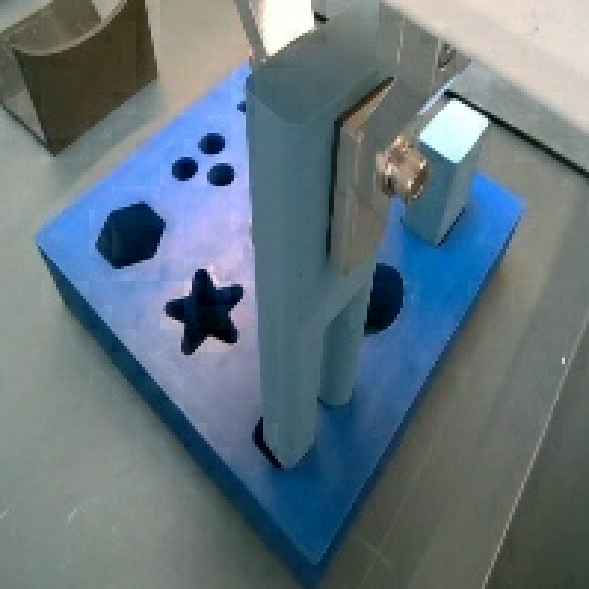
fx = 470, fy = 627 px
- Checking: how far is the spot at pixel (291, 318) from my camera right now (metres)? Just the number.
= 0.156
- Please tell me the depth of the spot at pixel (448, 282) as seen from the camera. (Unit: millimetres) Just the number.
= 277
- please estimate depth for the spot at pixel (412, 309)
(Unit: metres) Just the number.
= 0.268
